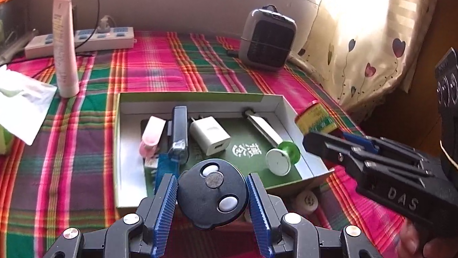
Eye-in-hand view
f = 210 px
Does `assert z(the white charger) <= z(the round black key fob)` pass, with z the distance along the camera's optical axis?
Options: yes | no
no
Say someone nudges the upright pink tube straight toward the middle of the picture. Would it slide left or right?
Options: left | right
right
After rotating the image a quarter turn to the left, would the green spool sit below or above the power strip?
Options: above | below
above
If this photo were rotated a full 360 degrees, would the grey heater end up to the right or left of the upright pink tube?
Options: left | right
right
To look directly at the open green box near (x=129, y=151), should a person facing the camera head-on turn right or left?
Options: left | right
right
From the camera's view, is it untrue that the green spool is not to the left of the power strip?
Options: no | yes
no
